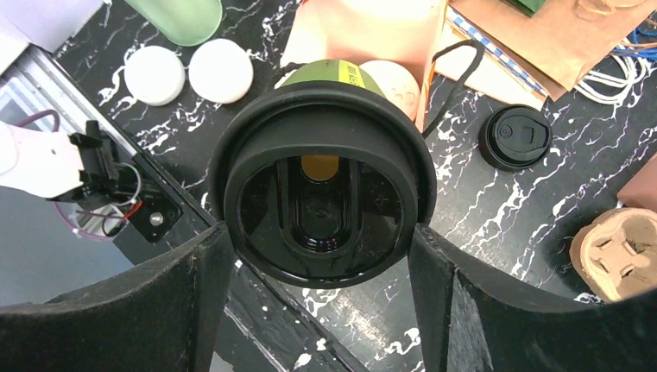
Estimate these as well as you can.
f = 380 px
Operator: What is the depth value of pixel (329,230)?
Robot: About 14.3 cm from the camera.
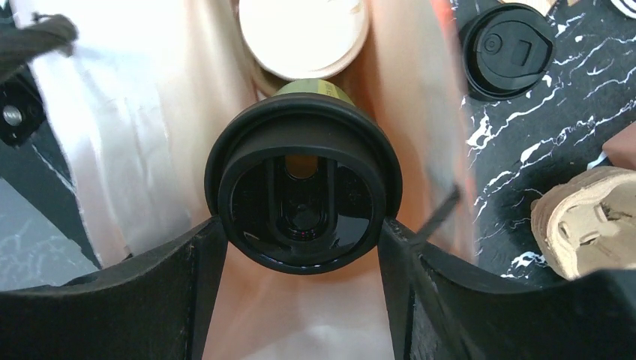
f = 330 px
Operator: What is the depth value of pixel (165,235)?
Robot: About 15.9 cm from the camera.
